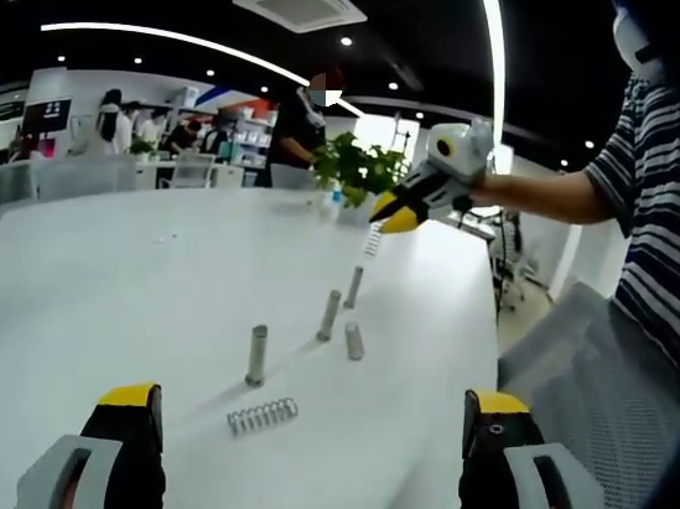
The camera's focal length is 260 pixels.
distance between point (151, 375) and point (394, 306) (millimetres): 338
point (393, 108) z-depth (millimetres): 4903
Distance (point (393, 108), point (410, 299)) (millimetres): 5590
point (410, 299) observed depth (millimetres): 434
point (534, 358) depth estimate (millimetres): 262
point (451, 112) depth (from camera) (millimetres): 4162
